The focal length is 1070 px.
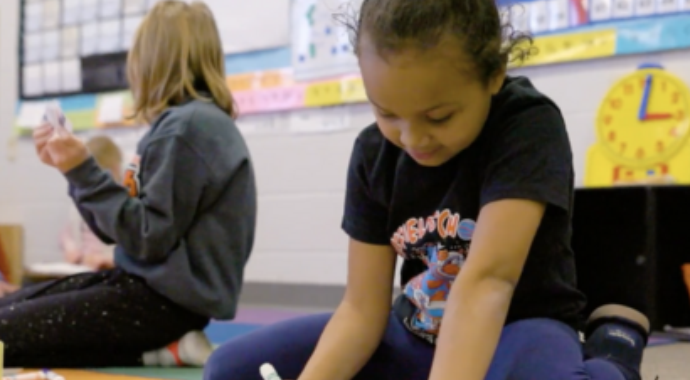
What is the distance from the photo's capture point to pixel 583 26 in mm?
3071

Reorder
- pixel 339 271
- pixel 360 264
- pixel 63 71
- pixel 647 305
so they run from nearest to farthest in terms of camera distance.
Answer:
pixel 360 264 → pixel 647 305 → pixel 339 271 → pixel 63 71

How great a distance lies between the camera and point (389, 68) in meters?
1.02

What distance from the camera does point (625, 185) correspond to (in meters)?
2.77

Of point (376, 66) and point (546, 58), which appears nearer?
point (376, 66)

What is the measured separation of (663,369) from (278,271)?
1942 millimetres

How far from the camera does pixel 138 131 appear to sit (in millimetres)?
4177

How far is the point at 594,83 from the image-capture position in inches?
121

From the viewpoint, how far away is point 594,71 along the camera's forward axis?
10.1 ft

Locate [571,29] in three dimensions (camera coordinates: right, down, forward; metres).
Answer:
(0.64, -0.46, 3.10)

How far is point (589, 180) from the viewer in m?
3.03

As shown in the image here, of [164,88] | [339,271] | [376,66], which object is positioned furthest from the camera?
[339,271]

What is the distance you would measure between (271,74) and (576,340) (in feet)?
8.75

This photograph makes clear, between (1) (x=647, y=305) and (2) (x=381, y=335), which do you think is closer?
(2) (x=381, y=335)

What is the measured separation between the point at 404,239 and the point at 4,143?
151 inches

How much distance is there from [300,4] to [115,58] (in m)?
0.97

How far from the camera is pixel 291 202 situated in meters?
3.74

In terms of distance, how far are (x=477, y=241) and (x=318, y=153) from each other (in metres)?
2.58

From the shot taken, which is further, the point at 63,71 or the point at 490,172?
the point at 63,71

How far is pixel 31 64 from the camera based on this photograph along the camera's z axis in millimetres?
4626

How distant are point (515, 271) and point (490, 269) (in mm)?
35

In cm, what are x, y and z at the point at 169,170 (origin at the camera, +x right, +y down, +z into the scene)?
(-30, -3, 182)

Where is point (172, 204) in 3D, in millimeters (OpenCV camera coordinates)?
(-293, 24, 1819)
